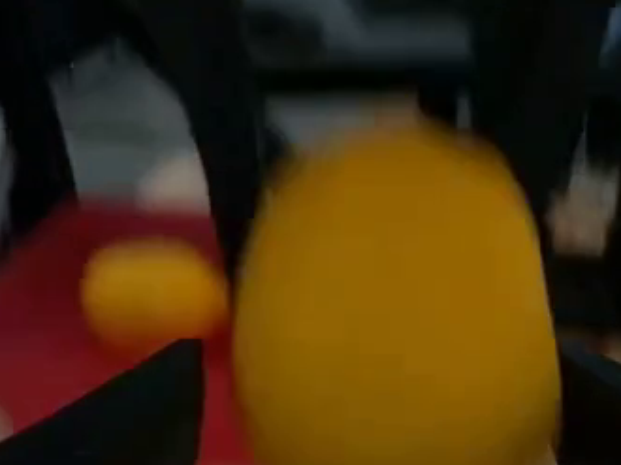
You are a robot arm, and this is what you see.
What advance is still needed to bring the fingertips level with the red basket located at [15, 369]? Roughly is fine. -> 118 mm
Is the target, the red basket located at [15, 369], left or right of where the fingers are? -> left
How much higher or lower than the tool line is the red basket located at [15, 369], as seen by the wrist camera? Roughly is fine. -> down: 72 mm
